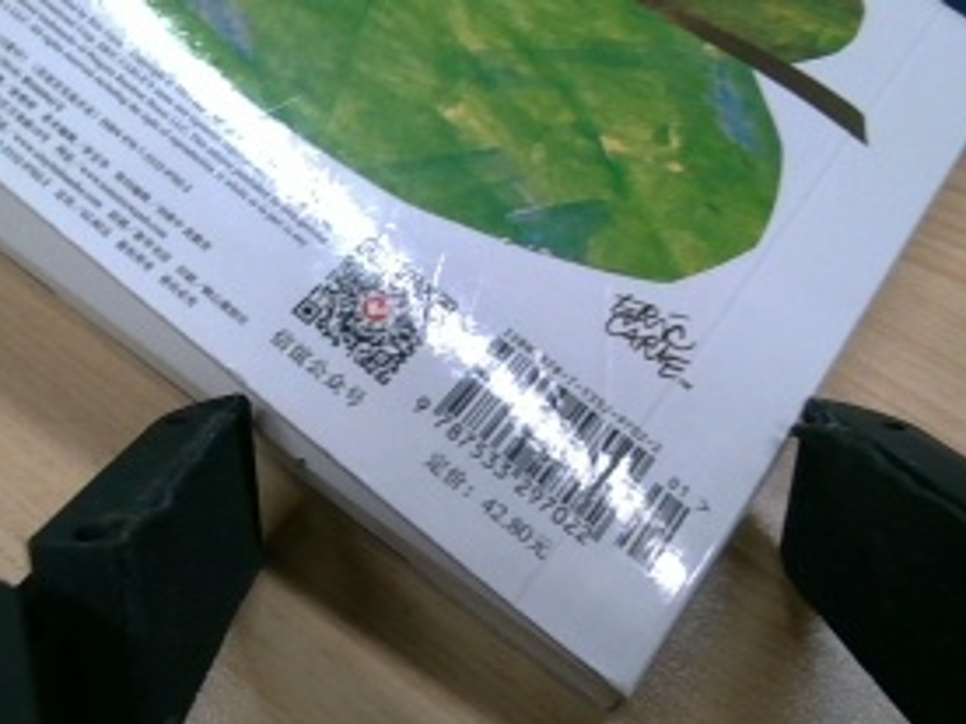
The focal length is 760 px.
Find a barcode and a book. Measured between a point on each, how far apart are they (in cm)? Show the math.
Barcode: at (565, 445), depth ≈ 9.3 cm
Book: at (512, 232), depth ≈ 10.2 cm
Gap in the image plane ≈ 2.9 cm
Depth gap = 10.2 − 9.3 = 0.9 cm
Distance = √(gap in the image plane² + depth gap²) = √(2.9² + 0.9²) = 3.0 cm
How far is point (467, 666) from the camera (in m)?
0.098
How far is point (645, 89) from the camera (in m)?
0.111
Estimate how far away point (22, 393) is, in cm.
11.7
